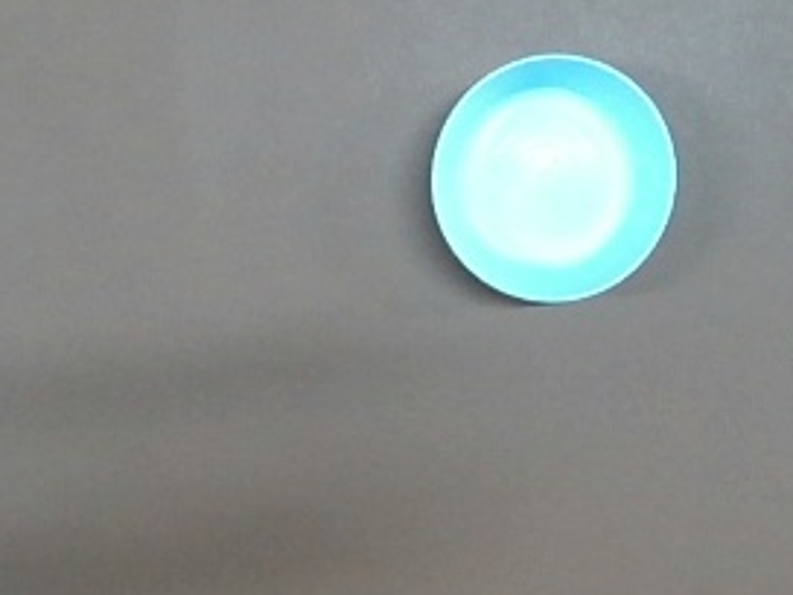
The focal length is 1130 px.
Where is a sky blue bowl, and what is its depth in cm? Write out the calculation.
Location: (552, 161)
Edge pixels: (553, 56), (553, 301)
Span in pixels = 301 − 56 = 245 px
True span ≈ 12.3 cm
Distance = focal length × true span ÷ span in pixels = 1130 × 12.3 ÷ 245 = 56.7 cm
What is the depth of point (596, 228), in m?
0.593
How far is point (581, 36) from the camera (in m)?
0.580
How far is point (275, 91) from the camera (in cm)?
58.9
